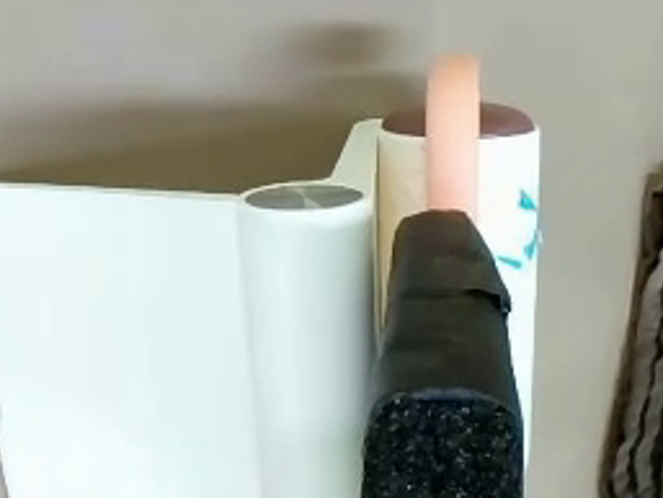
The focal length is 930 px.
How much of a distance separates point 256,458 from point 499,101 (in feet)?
0.515

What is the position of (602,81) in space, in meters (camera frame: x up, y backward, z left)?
(0.060, -0.315, -0.094)

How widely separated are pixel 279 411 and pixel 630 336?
22.2 centimetres

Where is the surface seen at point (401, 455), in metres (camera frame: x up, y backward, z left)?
(-0.023, -0.102, -0.008)

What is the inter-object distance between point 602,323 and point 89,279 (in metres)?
0.212

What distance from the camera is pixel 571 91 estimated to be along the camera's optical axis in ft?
1.014

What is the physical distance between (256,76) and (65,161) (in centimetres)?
5.7

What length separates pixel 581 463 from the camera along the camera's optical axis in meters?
0.363

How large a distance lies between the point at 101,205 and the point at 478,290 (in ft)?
0.334

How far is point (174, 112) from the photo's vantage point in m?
0.244

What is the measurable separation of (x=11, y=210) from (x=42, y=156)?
0.83 inches

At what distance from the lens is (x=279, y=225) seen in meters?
0.166

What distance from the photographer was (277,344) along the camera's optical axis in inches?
6.80

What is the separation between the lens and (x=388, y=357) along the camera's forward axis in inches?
4.46

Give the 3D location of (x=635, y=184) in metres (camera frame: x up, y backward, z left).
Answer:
(0.026, -0.338, -0.114)

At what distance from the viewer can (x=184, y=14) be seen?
23.8 cm

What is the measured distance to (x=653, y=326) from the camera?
344mm

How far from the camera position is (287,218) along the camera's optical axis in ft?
0.544
